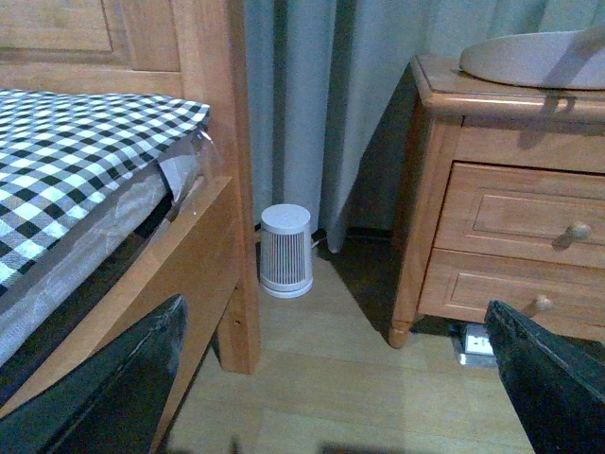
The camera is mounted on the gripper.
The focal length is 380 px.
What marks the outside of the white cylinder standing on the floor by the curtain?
Thin vertical slats or grooves
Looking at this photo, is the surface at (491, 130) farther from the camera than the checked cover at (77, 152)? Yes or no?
yes
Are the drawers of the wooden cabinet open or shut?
The drawers are shut.
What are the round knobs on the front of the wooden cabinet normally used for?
Pulling the drawers open
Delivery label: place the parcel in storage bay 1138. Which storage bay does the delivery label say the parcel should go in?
Bay 1138
